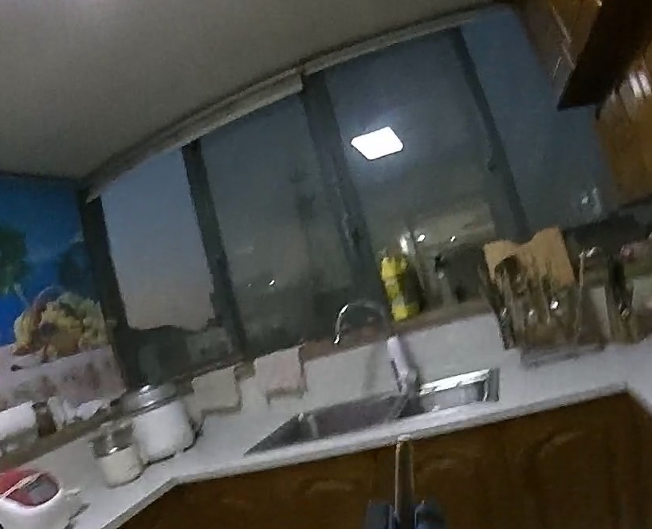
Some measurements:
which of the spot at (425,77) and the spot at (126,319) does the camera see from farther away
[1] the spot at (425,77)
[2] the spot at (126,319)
2
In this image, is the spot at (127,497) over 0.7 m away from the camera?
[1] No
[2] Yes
2
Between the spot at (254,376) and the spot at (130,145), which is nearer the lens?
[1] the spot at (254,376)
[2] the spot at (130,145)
1
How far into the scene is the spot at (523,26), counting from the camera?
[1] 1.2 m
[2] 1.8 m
2
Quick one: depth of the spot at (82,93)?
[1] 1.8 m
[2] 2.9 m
1
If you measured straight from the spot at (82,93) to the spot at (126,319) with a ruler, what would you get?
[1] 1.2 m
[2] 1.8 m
1
